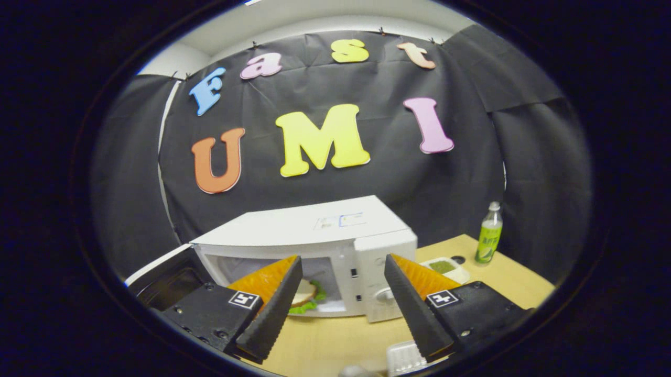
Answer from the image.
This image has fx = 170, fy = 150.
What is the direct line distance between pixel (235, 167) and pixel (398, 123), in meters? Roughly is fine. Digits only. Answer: 0.70
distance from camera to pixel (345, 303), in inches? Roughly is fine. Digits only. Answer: 10
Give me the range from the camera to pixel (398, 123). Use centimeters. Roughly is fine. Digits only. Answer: 59
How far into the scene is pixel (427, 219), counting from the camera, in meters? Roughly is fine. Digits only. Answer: 0.61
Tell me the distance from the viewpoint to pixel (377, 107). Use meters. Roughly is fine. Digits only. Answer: 0.60
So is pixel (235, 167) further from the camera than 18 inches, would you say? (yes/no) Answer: Yes.
